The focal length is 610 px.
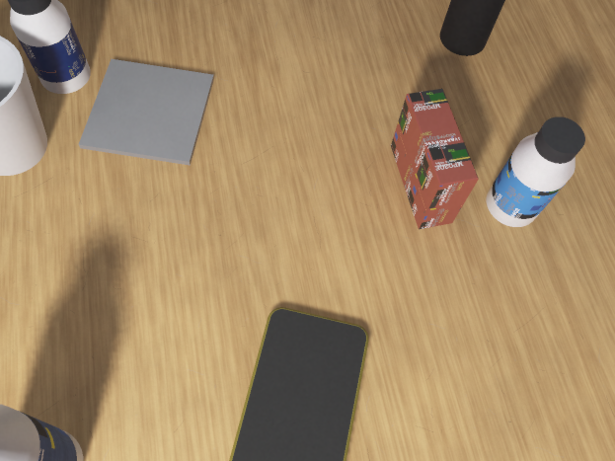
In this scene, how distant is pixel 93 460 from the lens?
0.40m

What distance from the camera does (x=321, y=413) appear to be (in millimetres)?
411

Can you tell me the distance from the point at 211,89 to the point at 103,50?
0.350 ft

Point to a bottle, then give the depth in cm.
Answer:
[45,34], 46.3 cm

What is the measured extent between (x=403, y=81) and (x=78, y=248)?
0.31m

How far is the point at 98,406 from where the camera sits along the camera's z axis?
0.41m

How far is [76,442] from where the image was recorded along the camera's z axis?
39.9cm

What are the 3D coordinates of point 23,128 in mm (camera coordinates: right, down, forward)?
(-208, -75, 448)

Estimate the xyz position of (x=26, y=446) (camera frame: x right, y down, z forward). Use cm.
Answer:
(-14.2, 10.9, 31.0)

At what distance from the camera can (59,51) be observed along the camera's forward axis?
483 mm

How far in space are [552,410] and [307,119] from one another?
0.30 metres

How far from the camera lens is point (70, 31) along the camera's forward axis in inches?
18.99

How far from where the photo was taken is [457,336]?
1.467ft

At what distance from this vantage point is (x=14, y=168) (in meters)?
0.48
